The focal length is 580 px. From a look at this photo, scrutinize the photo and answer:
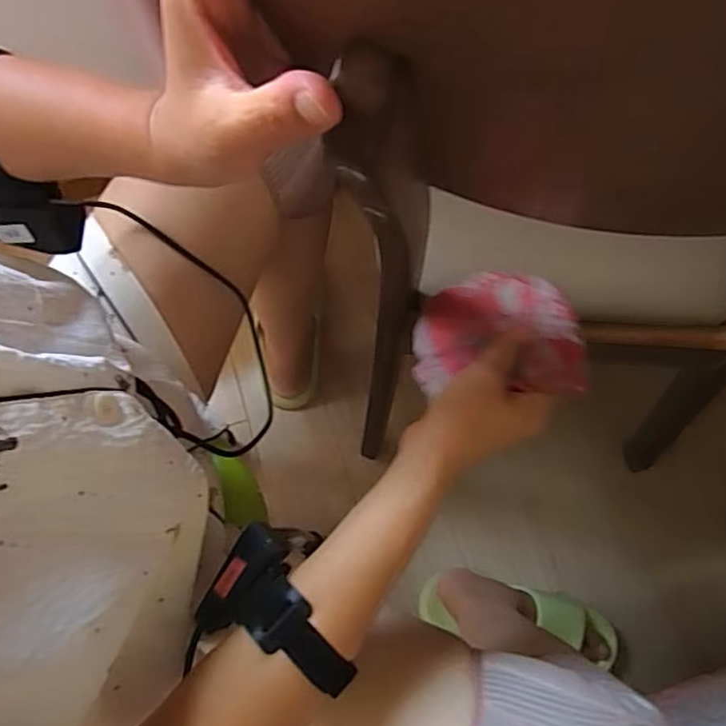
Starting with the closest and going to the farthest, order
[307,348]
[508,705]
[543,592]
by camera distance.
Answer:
[508,705] < [543,592] < [307,348]

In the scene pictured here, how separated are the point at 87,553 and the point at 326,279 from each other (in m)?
0.70

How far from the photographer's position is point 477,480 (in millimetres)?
846

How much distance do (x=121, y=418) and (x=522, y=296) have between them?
0.29 metres

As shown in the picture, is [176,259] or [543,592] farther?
[543,592]

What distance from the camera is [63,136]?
0.30 m

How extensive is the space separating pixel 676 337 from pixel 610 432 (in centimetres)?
33.6

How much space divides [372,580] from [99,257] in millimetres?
364

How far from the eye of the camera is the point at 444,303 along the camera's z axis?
1.570 feet

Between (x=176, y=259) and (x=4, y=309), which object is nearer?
(x=4, y=309)

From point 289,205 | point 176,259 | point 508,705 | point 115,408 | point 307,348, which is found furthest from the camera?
point 307,348

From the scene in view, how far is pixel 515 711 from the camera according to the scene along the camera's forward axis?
1.182 feet

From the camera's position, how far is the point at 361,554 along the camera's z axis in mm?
352

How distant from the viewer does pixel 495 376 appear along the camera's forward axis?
383 mm

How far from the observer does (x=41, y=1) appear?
591 mm

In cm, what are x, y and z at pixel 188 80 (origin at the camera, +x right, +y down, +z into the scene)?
(-7.0, -11.4, 23.9)

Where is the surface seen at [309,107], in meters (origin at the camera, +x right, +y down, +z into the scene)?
(-0.018, -0.087, 0.200)

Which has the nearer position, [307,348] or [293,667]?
[293,667]

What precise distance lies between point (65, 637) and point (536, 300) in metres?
0.35

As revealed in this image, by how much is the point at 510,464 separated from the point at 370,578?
539 mm

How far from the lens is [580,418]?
0.82m

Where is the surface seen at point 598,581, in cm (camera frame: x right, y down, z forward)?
(34.2, 31.6, 81.8)

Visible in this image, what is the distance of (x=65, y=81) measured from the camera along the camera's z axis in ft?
1.00
